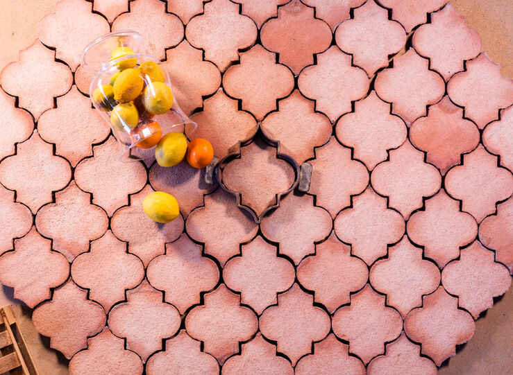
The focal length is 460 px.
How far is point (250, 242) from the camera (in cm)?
103.7
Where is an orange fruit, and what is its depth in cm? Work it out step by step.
Pixel: (146, 134)
Edges: (132, 140), (161, 129)
Span in pixels = √((161 − 132)² + (140 − 129)²) = 31 px
Real span ≈ 6.4 cm
Depth = focal length × real span / span in pixels = 460 × 6.4 / 31 = 95.0 cm
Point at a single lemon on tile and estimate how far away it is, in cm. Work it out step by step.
Pixel: (161, 206)
Edges: (143, 200), (179, 213)
Span in pixels = √((179 − 143)² + (213 − 200)²) = 38 px
Real span ≈ 8.2 cm
Depth = focal length × real span / span in pixels = 460 × 8.2 / 38 = 99.3 cm
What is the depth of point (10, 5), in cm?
105.0
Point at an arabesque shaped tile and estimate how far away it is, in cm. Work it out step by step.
Pixel: (107, 270)
Edges: (106, 310), (109, 230)
Span in pixels = √((109 − 106)² + (310 − 230)²) = 80 px
Real span ≈ 18.2 cm
Depth = focal length × real span / span in pixels = 460 × 18.2 / 80 = 104.7 cm
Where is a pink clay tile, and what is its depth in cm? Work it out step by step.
Pixel: (336, 177)
Edges: (334, 136), (336, 215)
Span in pixels = √((336 − 334)² + (215 − 136)²) = 79 px
Real span ≈ 18.0 cm
Depth = focal length × real span / span in pixels = 460 × 18.0 / 79 = 104.8 cm
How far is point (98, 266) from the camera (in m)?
1.03
